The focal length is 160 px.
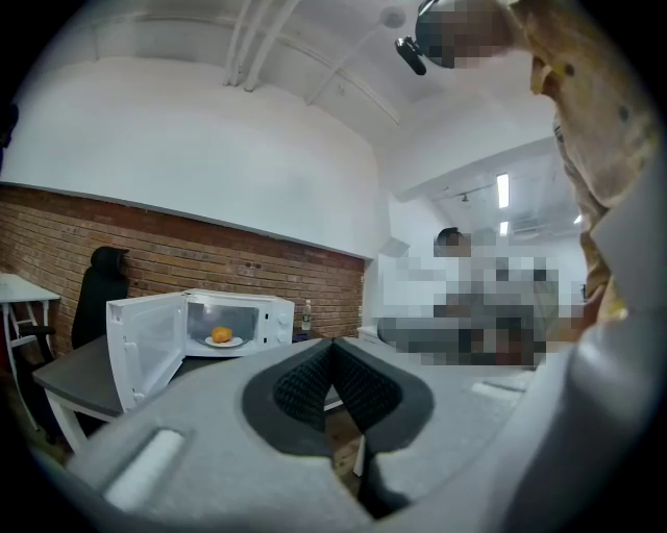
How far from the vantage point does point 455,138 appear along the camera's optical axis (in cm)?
106.6

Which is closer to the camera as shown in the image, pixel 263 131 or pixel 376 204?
pixel 263 131

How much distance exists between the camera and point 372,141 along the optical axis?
190.3 centimetres

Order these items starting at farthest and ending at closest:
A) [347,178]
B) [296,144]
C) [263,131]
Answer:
[347,178] > [296,144] > [263,131]

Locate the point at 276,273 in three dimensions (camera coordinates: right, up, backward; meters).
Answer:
(-0.440, -0.067, -1.166)

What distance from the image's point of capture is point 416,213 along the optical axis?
2.45 m

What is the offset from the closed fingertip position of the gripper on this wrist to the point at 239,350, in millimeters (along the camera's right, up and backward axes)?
(-394, -297, -427)

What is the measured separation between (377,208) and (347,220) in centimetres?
47.9

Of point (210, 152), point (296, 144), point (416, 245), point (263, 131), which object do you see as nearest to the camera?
point (210, 152)

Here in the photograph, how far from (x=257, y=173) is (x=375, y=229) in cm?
125.6

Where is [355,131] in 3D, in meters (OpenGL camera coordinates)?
(0.300, 1.831, -1.769)

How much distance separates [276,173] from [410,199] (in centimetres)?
148.4

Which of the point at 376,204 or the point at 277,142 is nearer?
the point at 277,142

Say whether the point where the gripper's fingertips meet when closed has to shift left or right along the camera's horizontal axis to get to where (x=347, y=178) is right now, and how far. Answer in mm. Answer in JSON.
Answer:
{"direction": "right", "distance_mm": 136}

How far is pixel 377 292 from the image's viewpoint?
1545mm

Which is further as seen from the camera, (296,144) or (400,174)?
(400,174)

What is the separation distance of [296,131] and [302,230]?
1.02 m

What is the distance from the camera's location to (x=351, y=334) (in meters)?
1.54

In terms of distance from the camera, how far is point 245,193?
37.15 inches

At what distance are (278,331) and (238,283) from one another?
0.59m

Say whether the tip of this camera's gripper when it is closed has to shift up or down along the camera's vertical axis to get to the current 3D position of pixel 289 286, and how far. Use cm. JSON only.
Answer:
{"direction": "down", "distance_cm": 12.4}

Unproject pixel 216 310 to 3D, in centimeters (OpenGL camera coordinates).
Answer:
(-63.5, -25.0, -71.5)

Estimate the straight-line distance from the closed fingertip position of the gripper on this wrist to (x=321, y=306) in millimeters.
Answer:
1306

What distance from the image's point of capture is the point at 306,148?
127.7 centimetres

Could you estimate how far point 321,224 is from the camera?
1291 millimetres

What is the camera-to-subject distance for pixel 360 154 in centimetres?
174.9

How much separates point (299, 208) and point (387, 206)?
3.134 ft
